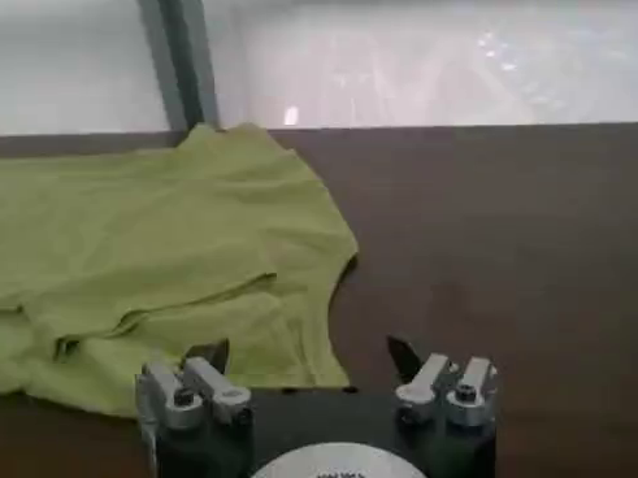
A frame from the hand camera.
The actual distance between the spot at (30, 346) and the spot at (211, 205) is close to eighteen centimetres.
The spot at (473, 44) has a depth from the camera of sixty-seven centimetres.
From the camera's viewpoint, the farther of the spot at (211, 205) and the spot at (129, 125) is the spot at (129, 125).
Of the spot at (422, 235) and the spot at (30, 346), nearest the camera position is the spot at (30, 346).
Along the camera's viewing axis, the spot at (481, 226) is thirty-five centimetres out.
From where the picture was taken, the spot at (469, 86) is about seventy-one centimetres away.
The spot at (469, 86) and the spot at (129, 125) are sixty-one centimetres apart.
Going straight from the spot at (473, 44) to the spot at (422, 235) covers forty-seven centimetres.
